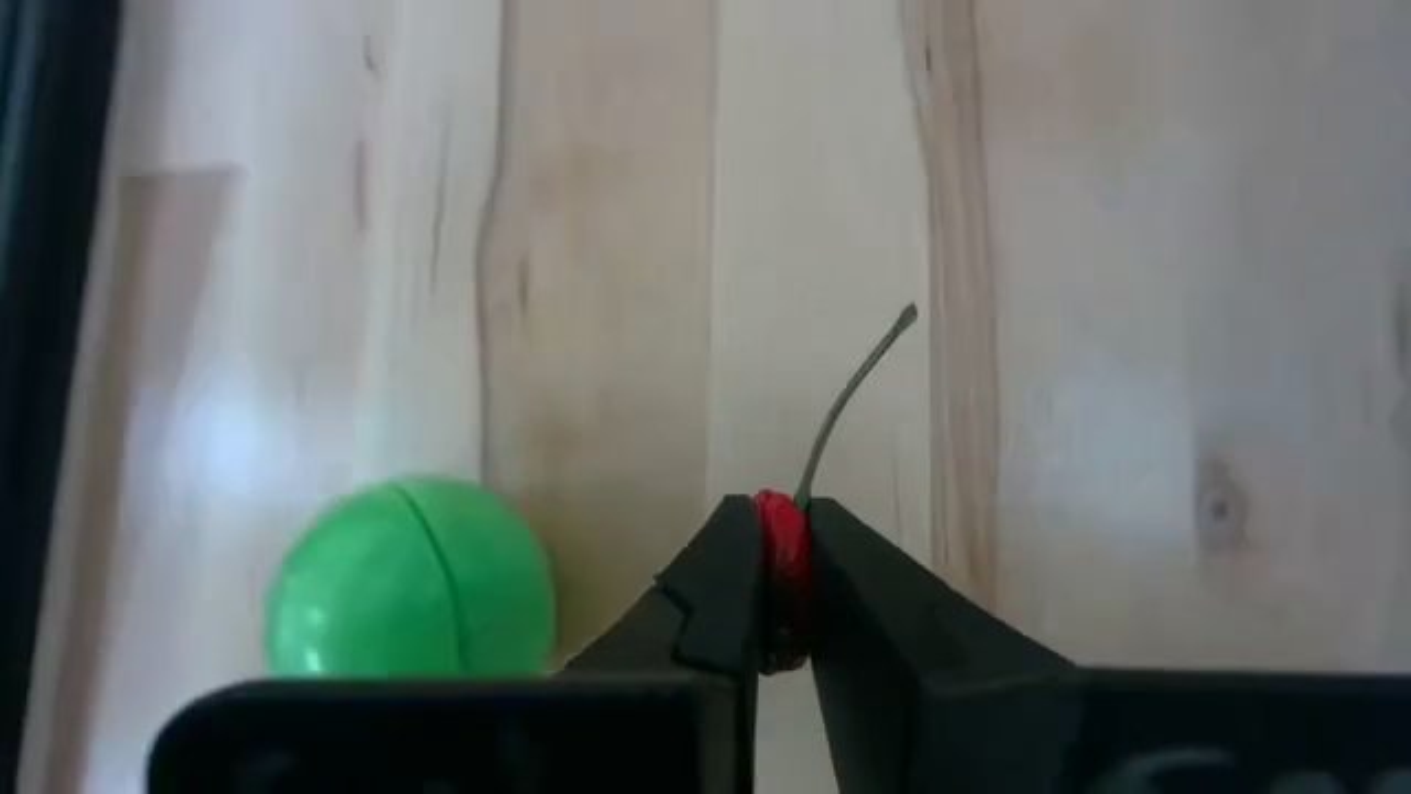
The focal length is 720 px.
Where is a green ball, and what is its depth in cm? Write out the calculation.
Position in the image: (408, 594)
Endpoints: (276, 577), (550, 577)
Apparent size = 550 - 276 = 274 px
True size: about 4.5 cm
Distance = focal length * true size / apparent size = 720 * 4.5 / 274 = 11.8 cm
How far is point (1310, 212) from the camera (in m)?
0.126
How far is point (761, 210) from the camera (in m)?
0.155
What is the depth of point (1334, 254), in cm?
12.4
